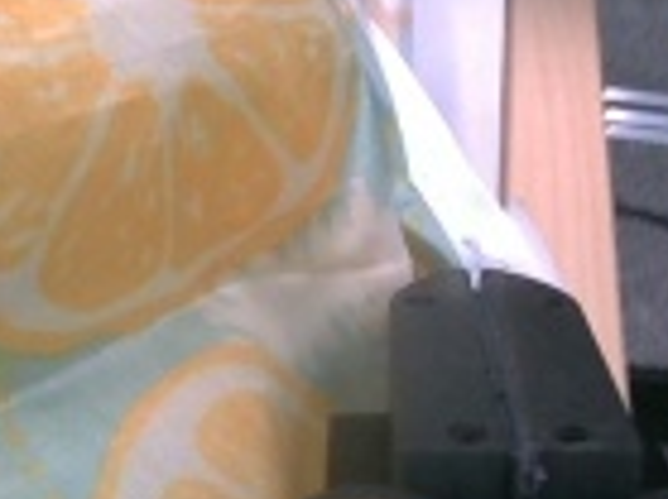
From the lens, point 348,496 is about 0.075 m away.
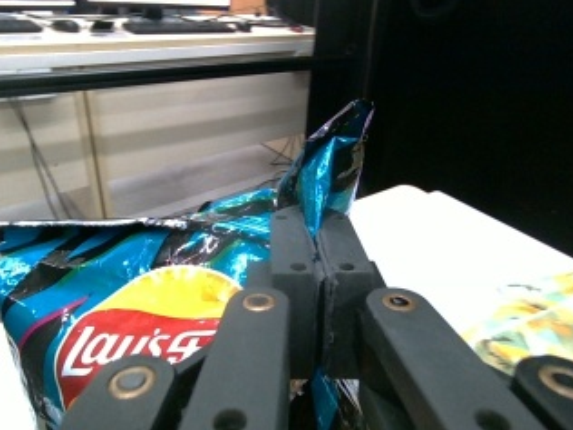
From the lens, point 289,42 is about 1.734 m away.
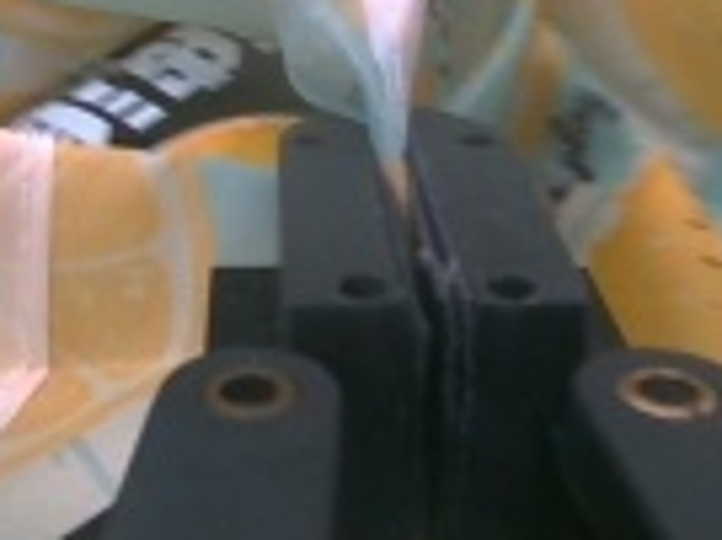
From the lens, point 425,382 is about 0.081 m away.
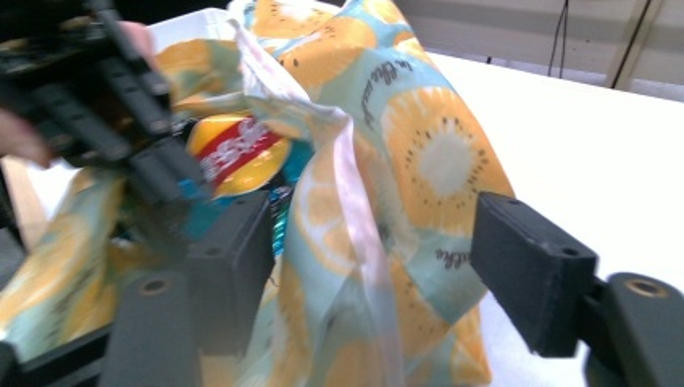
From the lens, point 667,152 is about 0.308 m away.
